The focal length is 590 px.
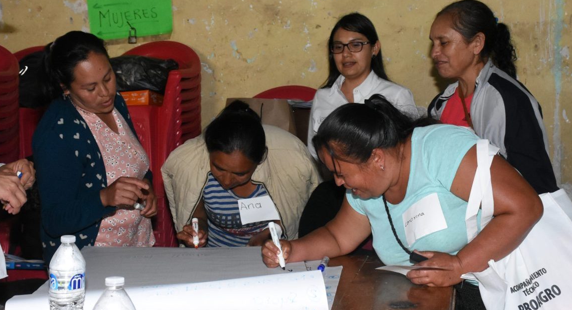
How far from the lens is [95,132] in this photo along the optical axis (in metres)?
2.43

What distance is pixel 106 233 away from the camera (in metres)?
2.43

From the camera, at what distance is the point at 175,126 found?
3.45m

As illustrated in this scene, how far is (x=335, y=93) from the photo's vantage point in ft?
10.1

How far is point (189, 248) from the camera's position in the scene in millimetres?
2300

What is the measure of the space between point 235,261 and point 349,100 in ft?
4.33

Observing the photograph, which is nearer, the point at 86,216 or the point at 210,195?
the point at 86,216

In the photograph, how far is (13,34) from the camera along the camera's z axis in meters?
4.31

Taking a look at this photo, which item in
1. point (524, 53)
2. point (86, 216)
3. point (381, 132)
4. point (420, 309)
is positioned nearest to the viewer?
point (420, 309)

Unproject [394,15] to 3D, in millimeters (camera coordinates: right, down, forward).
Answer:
(672, -866, 3694)

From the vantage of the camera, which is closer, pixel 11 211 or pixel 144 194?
pixel 11 211

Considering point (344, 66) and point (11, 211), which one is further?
point (344, 66)

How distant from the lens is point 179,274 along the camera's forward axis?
6.25 ft

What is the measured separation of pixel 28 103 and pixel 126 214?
4.79ft

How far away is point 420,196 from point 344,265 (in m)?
0.35

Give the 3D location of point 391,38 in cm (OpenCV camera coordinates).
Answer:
(66, -73, 372)

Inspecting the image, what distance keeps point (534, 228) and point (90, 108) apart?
5.70 feet

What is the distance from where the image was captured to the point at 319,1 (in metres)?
3.80

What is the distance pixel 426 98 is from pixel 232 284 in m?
2.43

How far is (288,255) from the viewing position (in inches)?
80.6

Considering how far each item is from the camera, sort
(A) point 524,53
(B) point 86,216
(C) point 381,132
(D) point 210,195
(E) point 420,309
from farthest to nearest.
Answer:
(A) point 524,53 > (D) point 210,195 > (B) point 86,216 > (C) point 381,132 > (E) point 420,309

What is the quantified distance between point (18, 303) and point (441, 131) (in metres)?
1.34

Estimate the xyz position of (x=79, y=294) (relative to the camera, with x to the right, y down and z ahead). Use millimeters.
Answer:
(-507, 341, 1456)
